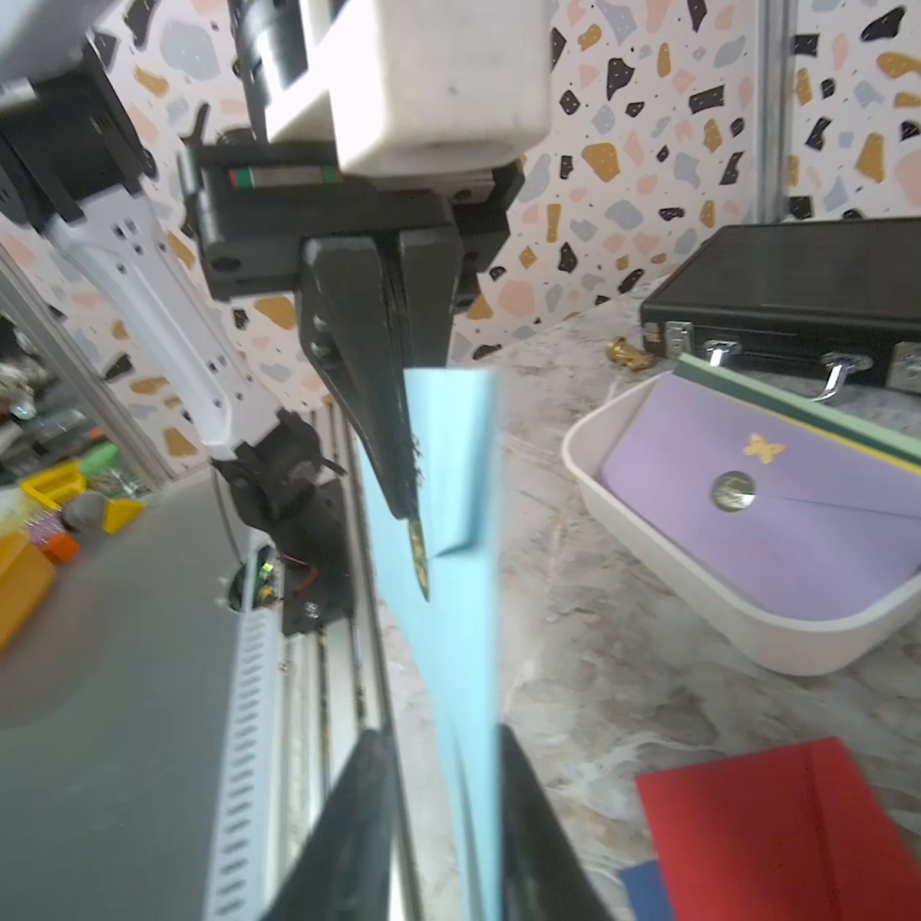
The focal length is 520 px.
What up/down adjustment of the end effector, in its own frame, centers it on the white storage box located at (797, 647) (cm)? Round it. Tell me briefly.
You'd move 12 cm down.

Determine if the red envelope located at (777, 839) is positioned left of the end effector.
Nope.

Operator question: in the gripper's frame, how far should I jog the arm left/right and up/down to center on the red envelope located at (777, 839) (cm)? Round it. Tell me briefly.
Move 17 cm right and 19 cm down.

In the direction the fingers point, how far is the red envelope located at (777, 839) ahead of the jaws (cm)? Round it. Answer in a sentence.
For the fingertips to be even with the red envelope located at (777, 839), the arm must advance 9 cm.

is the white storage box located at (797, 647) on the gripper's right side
Yep.

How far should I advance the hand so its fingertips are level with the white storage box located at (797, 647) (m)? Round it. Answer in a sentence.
Counting only the direction the gripper points, the white storage box located at (797, 647) is ahead of the jaw tips by 0.15 m.

